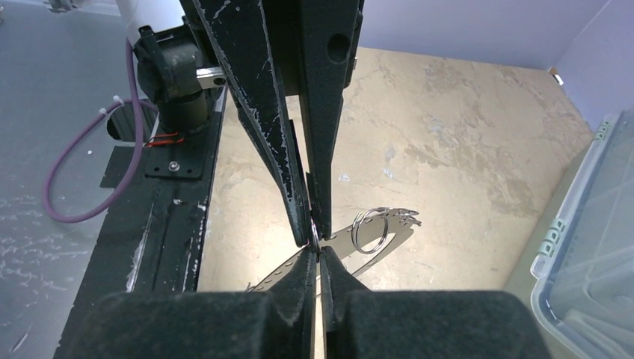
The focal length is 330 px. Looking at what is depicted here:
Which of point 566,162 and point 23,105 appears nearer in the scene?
point 23,105

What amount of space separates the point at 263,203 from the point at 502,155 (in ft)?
1.360

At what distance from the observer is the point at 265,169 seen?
454 millimetres

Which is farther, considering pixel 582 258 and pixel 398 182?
pixel 398 182

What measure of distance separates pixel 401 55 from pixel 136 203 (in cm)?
56.7

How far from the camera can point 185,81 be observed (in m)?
0.363

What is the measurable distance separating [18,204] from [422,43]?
0.728 metres

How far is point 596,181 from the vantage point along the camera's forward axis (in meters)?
0.374

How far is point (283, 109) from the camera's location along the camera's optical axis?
115 millimetres

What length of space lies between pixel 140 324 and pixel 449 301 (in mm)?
31

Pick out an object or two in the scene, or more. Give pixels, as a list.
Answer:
- split ring (370,228)
- keyring (342,241)

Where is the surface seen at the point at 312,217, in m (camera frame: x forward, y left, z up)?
(0.140, 0.005, -0.014)

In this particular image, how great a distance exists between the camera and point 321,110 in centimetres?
11.6

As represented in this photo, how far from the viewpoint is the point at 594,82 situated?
67.7 cm

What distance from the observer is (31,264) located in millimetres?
330

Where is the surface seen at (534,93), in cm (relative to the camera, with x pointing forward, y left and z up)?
(68.7, -45.3, 19.4)

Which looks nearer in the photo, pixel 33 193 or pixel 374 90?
pixel 33 193

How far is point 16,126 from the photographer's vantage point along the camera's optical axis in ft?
1.377
